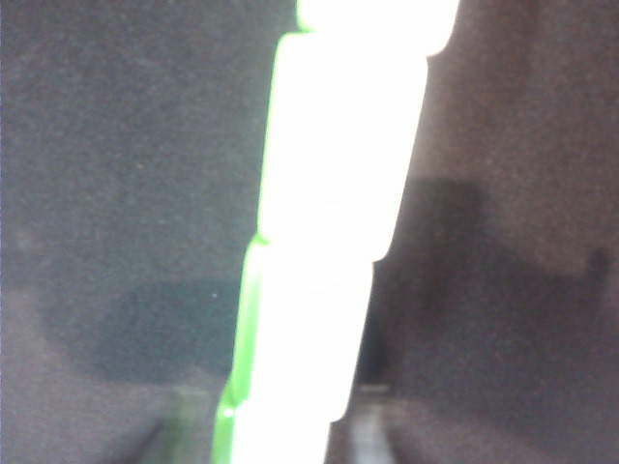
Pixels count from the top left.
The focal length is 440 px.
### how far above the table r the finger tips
The drop is 37 millimeters.

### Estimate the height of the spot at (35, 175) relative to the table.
Its height is 0 millimeters.

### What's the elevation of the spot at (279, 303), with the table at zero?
It's 45 millimeters up.

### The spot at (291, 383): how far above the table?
Its height is 45 millimeters.

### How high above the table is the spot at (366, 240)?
Its height is 44 millimeters.

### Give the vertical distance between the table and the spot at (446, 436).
Its height is 0 millimeters.

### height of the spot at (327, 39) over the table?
Its height is 43 millimeters.

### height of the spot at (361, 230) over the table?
It's 44 millimeters up.

